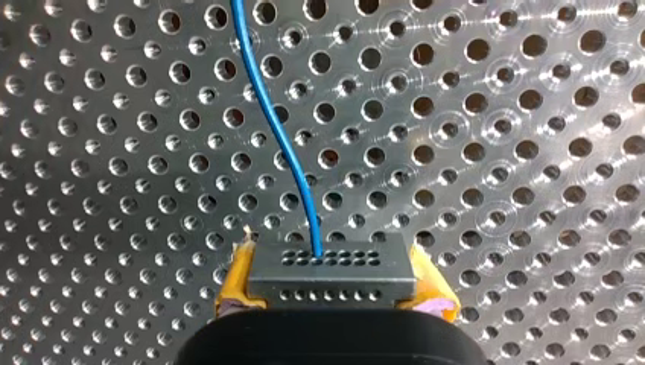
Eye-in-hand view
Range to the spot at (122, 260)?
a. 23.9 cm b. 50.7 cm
a. 23.9 cm
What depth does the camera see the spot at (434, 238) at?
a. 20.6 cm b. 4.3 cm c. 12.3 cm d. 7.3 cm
a. 20.6 cm
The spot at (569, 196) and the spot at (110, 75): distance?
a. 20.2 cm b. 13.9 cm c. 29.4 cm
a. 20.2 cm
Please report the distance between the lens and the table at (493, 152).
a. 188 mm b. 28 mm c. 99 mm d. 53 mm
a. 188 mm
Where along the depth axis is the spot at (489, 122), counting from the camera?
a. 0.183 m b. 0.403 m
a. 0.183 m
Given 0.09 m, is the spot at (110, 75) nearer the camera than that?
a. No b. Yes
a. No
